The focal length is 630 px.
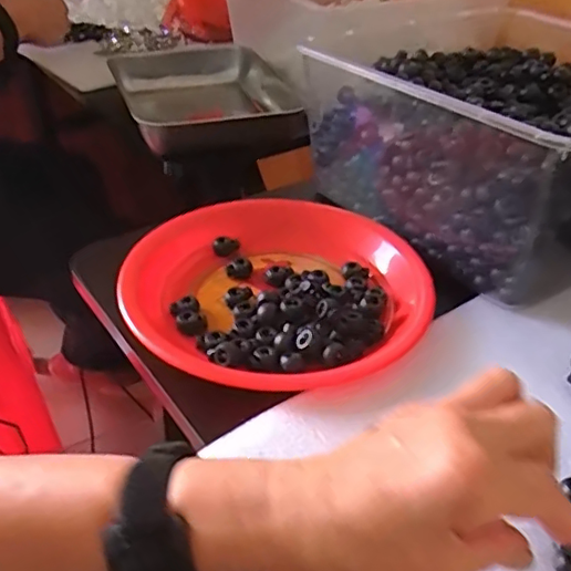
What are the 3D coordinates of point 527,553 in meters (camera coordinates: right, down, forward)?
(0.111, 0.123, 0.287)

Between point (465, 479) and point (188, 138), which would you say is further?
point (188, 138)

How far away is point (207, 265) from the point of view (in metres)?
0.524

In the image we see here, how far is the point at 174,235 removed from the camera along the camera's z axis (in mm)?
523

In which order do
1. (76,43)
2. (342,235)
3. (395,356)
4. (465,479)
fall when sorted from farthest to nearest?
(76,43) > (342,235) > (395,356) > (465,479)

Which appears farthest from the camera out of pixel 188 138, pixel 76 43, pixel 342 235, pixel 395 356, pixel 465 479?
pixel 76 43

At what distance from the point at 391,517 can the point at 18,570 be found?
15.9 cm

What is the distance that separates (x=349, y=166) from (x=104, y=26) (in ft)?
2.197

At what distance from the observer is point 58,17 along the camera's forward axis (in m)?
0.928

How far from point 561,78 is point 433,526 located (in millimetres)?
478

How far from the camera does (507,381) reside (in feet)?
0.974

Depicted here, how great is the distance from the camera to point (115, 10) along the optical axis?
106.0 cm

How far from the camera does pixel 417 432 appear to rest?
10.56 inches

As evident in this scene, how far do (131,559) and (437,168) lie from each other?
350 mm

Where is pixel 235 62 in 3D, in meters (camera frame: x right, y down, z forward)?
(-0.070, -0.312, 0.877)

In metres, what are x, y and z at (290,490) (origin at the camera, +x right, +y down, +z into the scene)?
(0.002, 0.085, 0.258)

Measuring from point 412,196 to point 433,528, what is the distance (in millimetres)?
318

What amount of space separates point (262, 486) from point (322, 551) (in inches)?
1.38

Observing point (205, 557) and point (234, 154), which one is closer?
point (205, 557)

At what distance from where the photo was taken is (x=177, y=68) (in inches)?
34.86

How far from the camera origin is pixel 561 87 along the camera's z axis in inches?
22.44

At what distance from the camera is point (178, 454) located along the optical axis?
284 millimetres

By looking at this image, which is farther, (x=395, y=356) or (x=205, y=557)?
(x=395, y=356)
